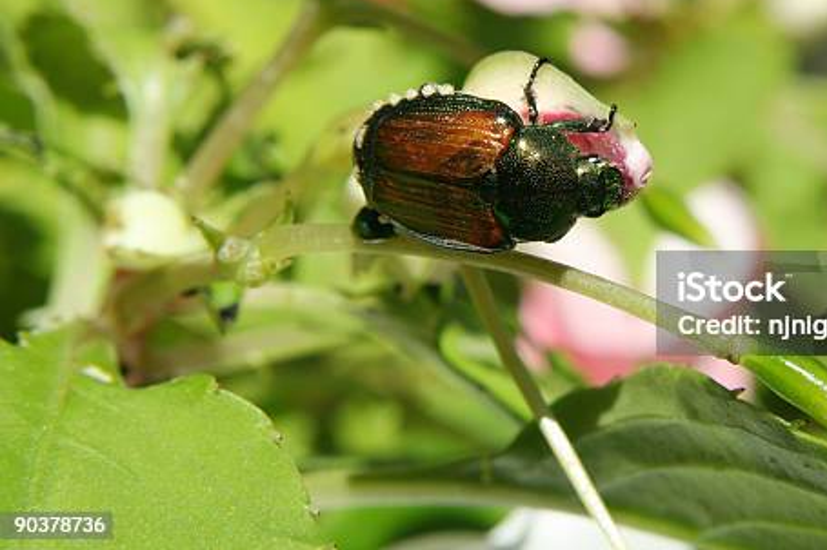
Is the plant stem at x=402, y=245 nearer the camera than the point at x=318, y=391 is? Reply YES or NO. YES
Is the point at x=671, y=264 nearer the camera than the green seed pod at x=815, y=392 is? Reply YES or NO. NO
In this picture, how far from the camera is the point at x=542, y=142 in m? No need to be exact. 0.10 metres
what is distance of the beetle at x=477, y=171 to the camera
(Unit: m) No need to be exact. 0.10 metres
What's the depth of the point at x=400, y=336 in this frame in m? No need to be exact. 0.12 metres
